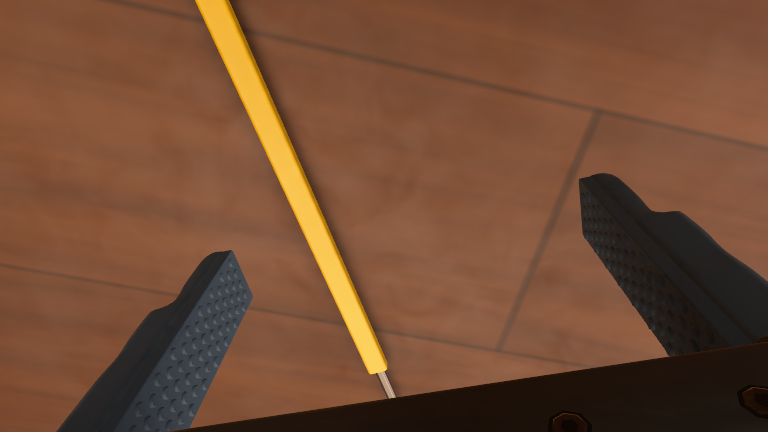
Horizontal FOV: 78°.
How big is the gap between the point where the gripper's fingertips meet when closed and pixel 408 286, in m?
0.12

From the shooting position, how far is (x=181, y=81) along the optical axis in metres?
0.21

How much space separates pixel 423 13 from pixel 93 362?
0.28 metres

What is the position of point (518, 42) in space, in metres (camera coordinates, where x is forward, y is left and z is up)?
(0.207, -0.059, 0.076)

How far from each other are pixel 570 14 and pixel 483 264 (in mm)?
128

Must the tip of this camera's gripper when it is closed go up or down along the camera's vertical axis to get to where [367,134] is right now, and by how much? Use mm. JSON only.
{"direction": "up", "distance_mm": 47}

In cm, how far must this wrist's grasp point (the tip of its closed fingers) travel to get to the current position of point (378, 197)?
9.0

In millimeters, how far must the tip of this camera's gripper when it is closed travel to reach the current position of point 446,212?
96

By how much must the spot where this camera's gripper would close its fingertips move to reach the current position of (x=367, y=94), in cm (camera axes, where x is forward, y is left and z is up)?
(6.5, 1.4, 6.4)

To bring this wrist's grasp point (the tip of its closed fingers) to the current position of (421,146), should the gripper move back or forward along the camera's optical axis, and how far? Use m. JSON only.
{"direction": "forward", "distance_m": 0.076}

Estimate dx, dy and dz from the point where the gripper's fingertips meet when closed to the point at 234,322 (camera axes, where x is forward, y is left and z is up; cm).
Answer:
(-0.6, 5.3, -2.5)

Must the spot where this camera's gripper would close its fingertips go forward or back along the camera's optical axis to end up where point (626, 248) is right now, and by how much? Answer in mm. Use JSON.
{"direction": "back", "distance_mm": 40}

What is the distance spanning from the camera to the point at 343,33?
20.6 centimetres

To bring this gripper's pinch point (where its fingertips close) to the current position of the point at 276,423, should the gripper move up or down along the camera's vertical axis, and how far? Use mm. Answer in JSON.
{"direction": "down", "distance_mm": 21}

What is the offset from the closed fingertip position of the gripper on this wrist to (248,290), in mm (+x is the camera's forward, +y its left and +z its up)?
(9, 53, -17)

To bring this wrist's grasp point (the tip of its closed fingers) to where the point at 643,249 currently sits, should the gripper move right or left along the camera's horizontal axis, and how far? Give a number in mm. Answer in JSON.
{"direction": "right", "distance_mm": 50}

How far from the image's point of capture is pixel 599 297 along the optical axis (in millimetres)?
267

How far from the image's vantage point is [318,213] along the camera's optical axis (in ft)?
0.78

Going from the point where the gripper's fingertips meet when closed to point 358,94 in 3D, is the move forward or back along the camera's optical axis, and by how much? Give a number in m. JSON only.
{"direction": "forward", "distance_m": 0.065}

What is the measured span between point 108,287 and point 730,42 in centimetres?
33.3
